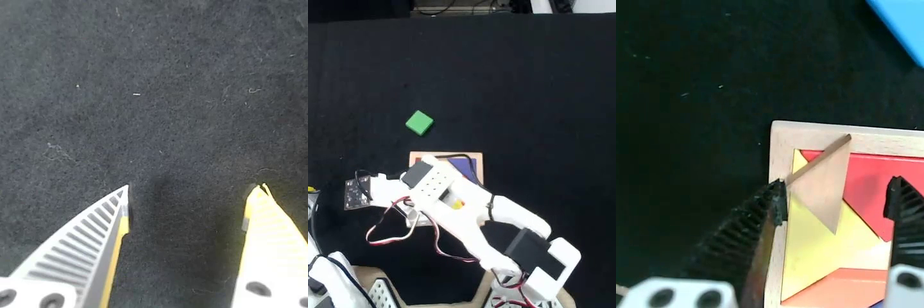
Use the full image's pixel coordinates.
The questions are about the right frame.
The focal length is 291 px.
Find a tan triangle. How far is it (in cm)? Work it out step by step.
Location: (823, 186)
Opposite edges: (787, 175), (843, 184)
Apparent span = √((843 − 787)² + (184 − 175)²) = 57 px
Physical span ≈ 2.7 cm
Depth = focal length × physical span ÷ apparent span = 291 × 2.7 ÷ 57 = 13.8 cm
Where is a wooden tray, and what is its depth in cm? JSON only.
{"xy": [778, 135], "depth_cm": 12.5}
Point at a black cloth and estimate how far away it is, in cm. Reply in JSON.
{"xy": [686, 64], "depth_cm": 11.7}
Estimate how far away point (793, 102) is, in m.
0.13
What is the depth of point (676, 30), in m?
0.11
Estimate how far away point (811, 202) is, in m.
0.14
